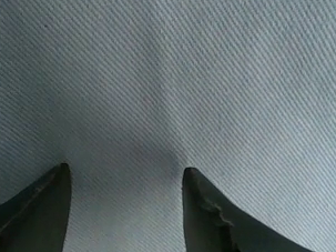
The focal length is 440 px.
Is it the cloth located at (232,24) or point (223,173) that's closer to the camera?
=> The cloth located at (232,24) is the nearer one.
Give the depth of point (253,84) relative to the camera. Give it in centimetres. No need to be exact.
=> I'd estimate 14 cm.
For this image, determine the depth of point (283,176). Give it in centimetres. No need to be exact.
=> Approximately 17 cm.
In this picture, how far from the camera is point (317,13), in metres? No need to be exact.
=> Around 0.13 m.
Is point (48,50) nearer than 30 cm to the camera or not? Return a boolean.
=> True
